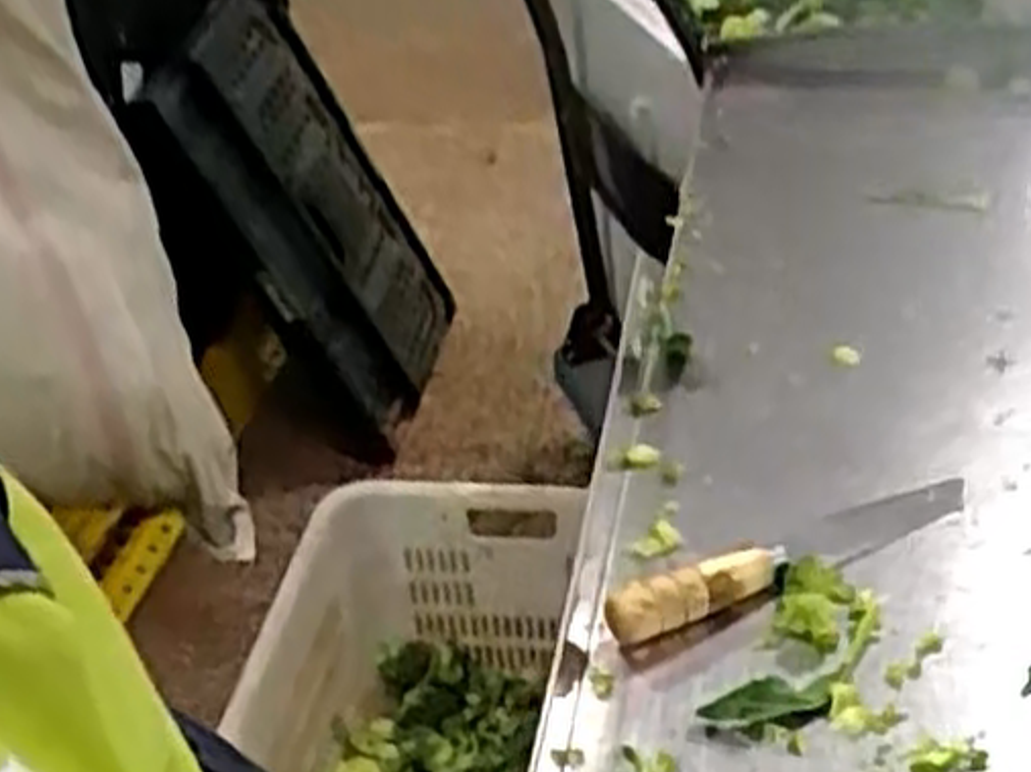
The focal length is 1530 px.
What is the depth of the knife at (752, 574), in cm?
75.0
